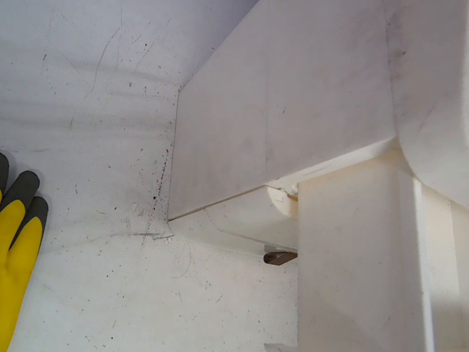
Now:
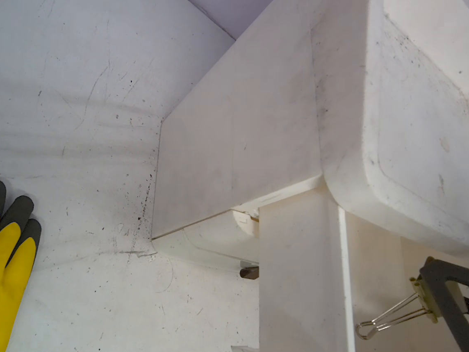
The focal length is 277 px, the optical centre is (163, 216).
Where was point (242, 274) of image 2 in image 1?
[267, 259]
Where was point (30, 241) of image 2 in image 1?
[35, 221]
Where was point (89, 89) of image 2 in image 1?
[99, 53]
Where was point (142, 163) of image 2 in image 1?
[157, 137]
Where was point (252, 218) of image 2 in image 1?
[289, 195]
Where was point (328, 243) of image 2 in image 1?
[397, 224]
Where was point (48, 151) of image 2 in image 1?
[55, 122]
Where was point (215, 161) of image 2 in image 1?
[244, 129]
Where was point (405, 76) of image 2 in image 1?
out of view
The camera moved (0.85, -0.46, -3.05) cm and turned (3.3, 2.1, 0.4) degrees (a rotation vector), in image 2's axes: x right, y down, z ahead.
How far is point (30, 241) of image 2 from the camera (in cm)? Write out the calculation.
Match in image 1: (35, 221)
Lens distortion: small
Corrected for the turn = (35, 221) rotated by (-3.3, -2.1, -0.4) degrees = (22, 238)
Shift in x = 22 − 30 = -8 px, too small to triangulate
Depth by eye ≈ 27.3 cm
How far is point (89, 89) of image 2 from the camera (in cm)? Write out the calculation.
Match in image 1: (99, 53)
Lens distortion: small, but non-square pixels can throw off triangulation
Depth by eye ≈ 36.6 cm
